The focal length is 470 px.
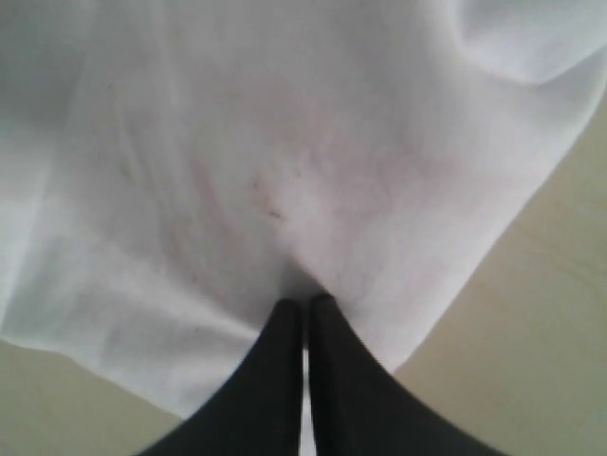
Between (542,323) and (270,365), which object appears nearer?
(270,365)

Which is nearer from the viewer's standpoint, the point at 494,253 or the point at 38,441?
the point at 494,253

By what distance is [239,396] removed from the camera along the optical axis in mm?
75

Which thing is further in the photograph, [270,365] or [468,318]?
[468,318]

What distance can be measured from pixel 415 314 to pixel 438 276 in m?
0.014

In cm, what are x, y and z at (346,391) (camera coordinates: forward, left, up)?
(7.6, -0.7, -3.0)

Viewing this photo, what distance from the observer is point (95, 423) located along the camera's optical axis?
19.9 cm

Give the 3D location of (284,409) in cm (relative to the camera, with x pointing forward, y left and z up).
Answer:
(7.2, 0.3, -3.1)

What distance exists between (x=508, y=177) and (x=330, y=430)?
9.3cm

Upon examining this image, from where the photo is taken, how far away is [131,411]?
0.192m

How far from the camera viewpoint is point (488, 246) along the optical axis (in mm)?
140

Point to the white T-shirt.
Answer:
(238, 142)

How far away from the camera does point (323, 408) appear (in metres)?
0.071

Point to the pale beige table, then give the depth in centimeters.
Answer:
(531, 324), 14.3 centimeters

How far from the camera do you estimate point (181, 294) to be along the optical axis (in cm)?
14.3

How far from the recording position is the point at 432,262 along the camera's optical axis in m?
0.138

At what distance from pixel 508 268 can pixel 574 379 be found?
0.039m

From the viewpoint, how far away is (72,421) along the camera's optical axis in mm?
202

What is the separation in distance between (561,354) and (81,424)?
188 millimetres
